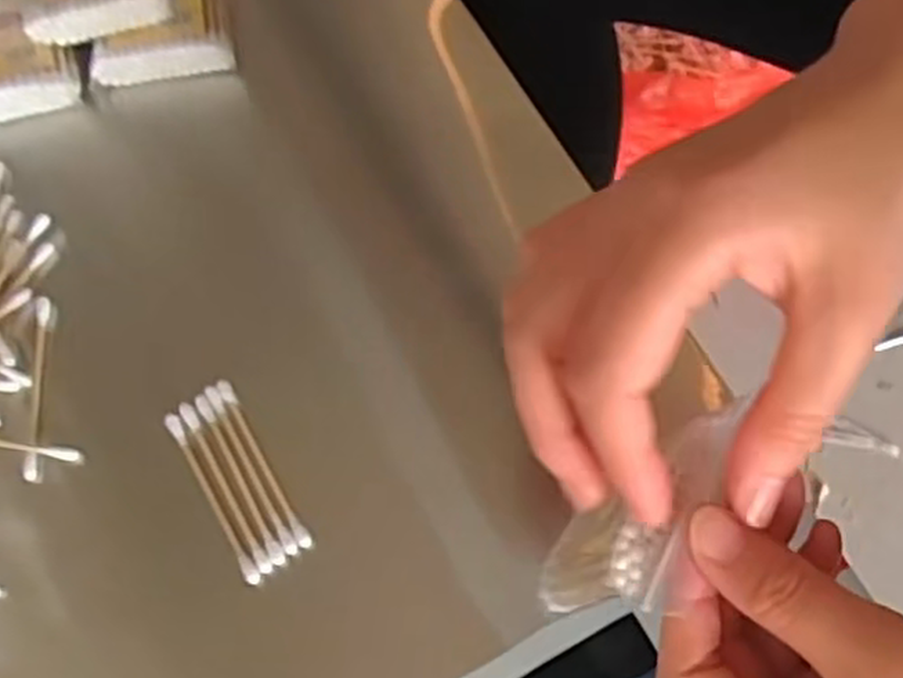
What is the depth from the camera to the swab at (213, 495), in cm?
33.1
